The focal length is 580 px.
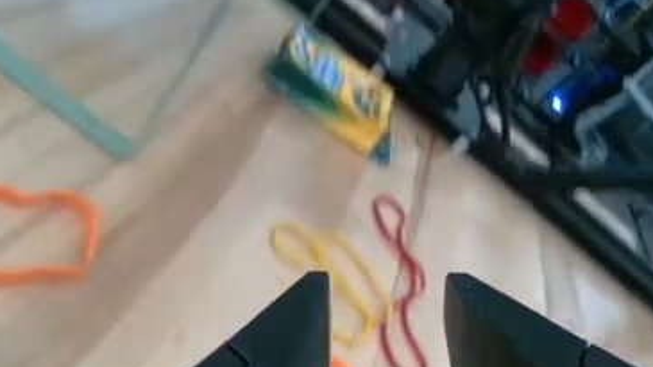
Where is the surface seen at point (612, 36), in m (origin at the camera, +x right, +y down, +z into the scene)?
(1.711, -0.875, 3.438)

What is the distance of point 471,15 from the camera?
1.742 ft

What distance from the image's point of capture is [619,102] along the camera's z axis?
2.994 meters

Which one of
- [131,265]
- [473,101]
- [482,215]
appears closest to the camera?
[131,265]

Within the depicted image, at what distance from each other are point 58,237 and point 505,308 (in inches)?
7.83

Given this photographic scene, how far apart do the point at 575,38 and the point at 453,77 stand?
3.420 metres

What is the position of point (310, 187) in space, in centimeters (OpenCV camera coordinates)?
(-1.0, 0.3, 36.9)

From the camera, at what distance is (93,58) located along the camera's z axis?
32.5cm

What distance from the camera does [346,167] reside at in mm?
415

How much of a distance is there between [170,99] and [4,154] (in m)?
0.114

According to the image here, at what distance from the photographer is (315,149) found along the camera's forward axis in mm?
406

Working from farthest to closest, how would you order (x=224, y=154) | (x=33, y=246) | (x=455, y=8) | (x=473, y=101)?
(x=473, y=101) → (x=455, y=8) → (x=224, y=154) → (x=33, y=246)

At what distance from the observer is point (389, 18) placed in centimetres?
66.0

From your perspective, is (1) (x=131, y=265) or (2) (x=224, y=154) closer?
(1) (x=131, y=265)

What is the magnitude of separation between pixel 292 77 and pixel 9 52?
0.627 ft

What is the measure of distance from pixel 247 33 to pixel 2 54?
0.213 m

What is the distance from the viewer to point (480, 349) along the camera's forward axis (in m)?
0.084

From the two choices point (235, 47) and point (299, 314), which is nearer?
point (299, 314)

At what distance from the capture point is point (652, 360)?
52.0 cm

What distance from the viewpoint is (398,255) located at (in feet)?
1.232

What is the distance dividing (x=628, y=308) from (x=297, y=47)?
41.7 cm

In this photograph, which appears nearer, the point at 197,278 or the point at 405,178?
the point at 197,278

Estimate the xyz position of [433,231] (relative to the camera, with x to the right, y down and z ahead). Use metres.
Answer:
(0.080, 0.036, 0.428)
